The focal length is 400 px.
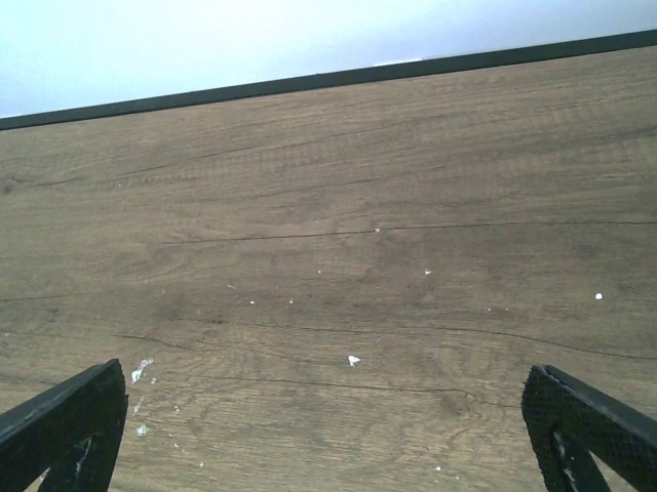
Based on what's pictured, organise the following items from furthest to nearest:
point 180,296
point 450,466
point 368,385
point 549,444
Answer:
point 180,296 > point 368,385 > point 450,466 > point 549,444

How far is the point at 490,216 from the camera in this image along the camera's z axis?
313 millimetres

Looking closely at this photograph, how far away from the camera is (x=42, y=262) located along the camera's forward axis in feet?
1.30

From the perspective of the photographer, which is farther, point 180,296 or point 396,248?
point 180,296

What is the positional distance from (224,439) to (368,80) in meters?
0.36

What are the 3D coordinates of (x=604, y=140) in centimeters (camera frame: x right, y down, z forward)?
(22.3, -8.4, 31.8)

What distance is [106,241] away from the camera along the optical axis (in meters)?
0.39

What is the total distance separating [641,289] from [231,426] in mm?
300

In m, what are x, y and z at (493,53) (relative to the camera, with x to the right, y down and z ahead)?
(0.170, -0.197, 0.406)

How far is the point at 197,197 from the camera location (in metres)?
0.39

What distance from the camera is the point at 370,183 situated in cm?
35.0

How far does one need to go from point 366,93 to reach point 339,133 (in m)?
0.05

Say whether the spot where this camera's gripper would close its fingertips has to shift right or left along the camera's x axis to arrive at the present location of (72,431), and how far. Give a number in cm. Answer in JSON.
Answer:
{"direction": "left", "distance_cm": 4.9}

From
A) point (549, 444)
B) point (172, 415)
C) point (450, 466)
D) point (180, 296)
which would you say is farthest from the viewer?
point (180, 296)

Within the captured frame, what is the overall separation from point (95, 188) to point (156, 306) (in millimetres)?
172

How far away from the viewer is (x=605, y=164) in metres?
0.31

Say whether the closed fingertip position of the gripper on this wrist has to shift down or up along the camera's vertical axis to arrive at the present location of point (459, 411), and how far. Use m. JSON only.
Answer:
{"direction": "down", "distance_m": 0.074}

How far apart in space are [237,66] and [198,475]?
1.307 ft

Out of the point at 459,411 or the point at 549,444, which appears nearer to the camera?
the point at 549,444

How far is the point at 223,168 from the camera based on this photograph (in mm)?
396

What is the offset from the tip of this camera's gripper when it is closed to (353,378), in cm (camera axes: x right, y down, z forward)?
(1.8, 6.0, 19.0)

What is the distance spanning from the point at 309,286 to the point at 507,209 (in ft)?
0.55

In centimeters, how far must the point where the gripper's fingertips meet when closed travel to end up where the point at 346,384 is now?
20.0

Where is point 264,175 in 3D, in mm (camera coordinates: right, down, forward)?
(-59, -67, 380)

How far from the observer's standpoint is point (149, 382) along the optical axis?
1.042ft

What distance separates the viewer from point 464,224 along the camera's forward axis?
31.5cm
